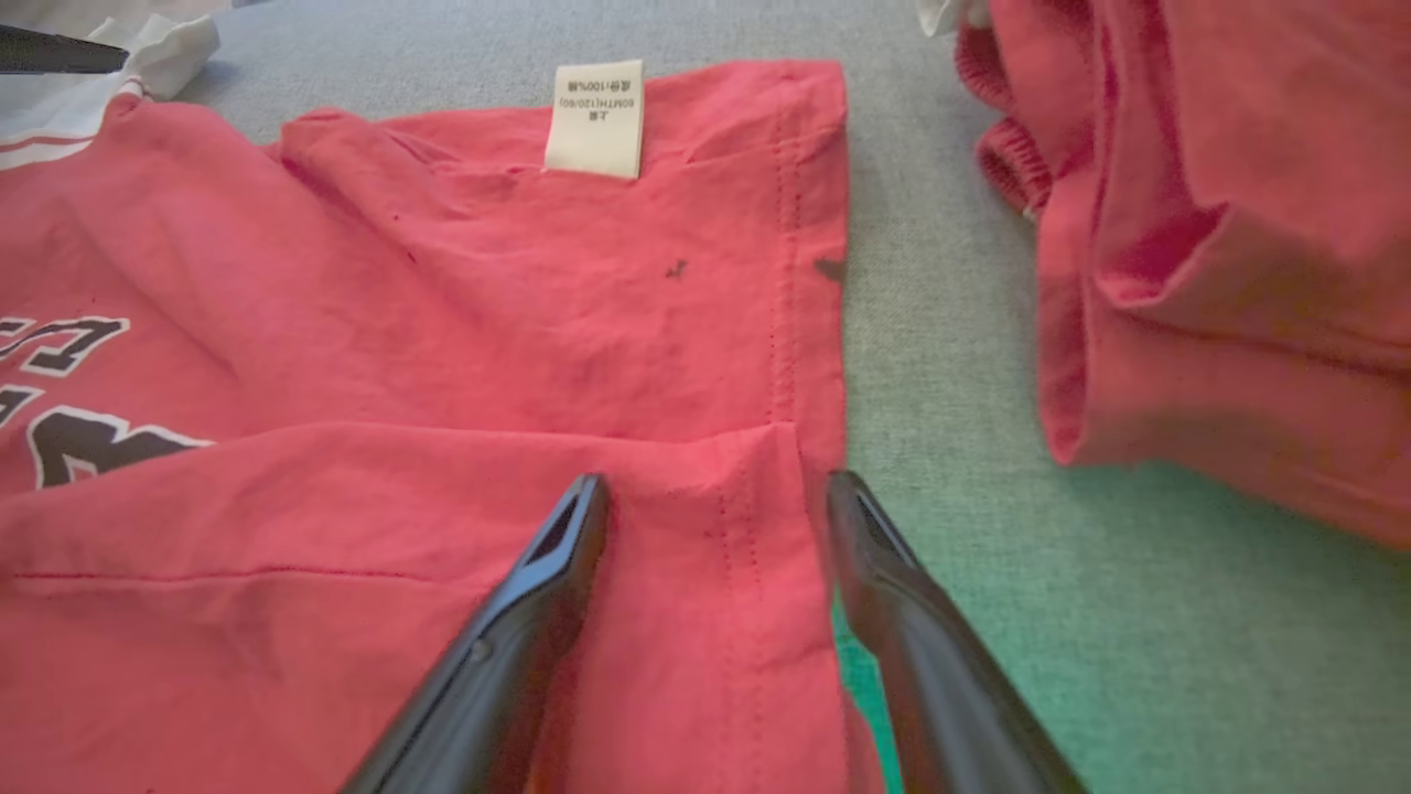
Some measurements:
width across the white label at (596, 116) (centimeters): 2.6
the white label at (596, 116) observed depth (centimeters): 15.3
